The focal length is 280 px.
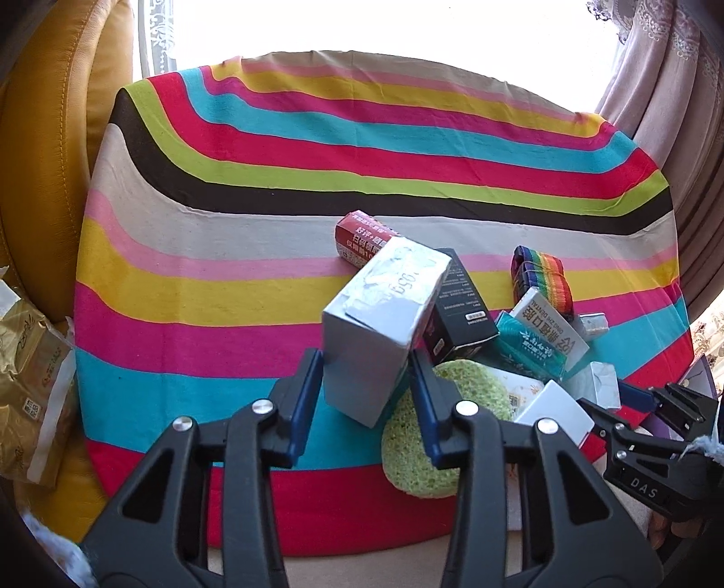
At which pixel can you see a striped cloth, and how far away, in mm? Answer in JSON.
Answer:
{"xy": [272, 190], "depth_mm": 291}

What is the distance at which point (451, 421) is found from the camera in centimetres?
7.2

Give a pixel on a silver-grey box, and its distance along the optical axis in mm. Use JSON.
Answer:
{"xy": [385, 326], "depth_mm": 97}

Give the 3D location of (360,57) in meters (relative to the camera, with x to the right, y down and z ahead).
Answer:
(-0.009, -0.395, 0.369)

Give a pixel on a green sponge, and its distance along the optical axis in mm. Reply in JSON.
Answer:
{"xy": [405, 452], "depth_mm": 127}

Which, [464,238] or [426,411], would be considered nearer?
[426,411]

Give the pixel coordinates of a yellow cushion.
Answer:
(45,158)

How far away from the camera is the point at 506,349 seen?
17.7 centimetres

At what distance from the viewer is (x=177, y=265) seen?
209 millimetres

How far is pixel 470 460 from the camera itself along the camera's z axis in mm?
54

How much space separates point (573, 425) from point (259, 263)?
0.841 feet

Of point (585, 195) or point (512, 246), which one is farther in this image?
point (585, 195)

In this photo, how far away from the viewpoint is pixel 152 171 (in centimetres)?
20.1

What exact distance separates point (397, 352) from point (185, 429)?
7.5cm

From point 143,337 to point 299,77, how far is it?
0.433 metres

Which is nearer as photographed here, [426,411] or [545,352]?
[426,411]

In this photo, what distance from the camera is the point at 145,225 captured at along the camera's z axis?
0.193m

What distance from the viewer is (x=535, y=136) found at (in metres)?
0.434

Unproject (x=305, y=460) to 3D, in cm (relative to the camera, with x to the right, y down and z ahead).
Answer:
(-3.7, 10.8, 14.3)

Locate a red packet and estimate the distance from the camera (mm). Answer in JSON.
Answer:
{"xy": [362, 235], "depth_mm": 212}

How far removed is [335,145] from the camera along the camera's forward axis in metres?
0.364

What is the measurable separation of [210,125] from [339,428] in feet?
1.243
